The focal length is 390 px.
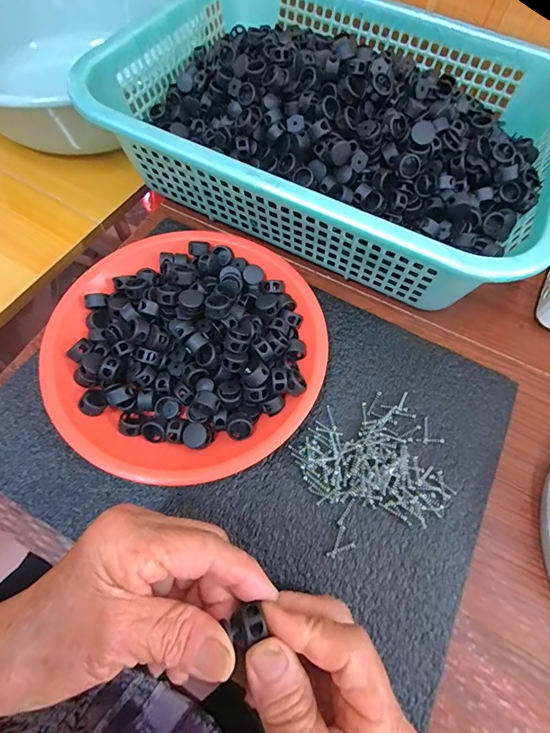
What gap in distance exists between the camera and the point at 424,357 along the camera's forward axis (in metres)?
0.309

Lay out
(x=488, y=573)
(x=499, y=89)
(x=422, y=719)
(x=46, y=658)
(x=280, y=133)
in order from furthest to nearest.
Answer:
(x=499, y=89) > (x=280, y=133) > (x=488, y=573) > (x=422, y=719) > (x=46, y=658)

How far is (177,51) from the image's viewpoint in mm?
366

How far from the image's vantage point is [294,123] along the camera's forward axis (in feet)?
0.937

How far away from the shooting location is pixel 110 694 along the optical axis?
293 millimetres

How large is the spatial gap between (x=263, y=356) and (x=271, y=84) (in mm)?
220

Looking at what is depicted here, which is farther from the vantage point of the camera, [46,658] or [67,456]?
[67,456]

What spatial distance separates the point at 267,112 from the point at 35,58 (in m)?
0.418

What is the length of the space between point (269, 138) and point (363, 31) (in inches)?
8.48

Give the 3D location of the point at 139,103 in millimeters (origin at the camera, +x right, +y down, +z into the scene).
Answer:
(-127, -248, 353)

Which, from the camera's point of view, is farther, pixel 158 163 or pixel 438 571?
pixel 158 163

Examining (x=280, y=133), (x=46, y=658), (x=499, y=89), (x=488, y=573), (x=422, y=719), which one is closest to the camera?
(x=46, y=658)

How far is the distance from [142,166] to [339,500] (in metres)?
0.320

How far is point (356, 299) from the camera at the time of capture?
337 millimetres

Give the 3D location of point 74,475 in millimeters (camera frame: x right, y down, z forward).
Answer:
(-133, 71, 265)

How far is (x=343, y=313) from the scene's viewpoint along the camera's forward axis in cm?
32.4

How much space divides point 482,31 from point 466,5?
0.031 m

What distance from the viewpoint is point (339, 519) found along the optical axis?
0.259 metres

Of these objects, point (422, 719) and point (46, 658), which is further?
point (422, 719)

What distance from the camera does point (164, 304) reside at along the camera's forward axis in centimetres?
27.4

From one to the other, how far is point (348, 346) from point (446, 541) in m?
0.152

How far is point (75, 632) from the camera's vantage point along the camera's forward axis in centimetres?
15.9

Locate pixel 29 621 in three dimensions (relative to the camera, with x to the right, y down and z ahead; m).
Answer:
(-0.097, 0.101, 0.162)
